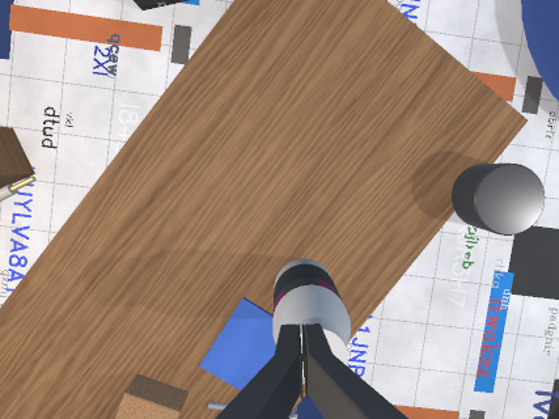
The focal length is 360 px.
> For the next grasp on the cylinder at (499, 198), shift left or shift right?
Right
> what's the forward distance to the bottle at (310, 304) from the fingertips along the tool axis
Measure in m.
Roughly 0.051 m
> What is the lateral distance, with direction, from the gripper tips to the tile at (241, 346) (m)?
0.041 m left
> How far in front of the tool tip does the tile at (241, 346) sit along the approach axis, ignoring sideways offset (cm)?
Roughly 12.8 cm
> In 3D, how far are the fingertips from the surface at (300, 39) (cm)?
Roughly 21.1 cm
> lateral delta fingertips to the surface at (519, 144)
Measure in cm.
17.3 cm right
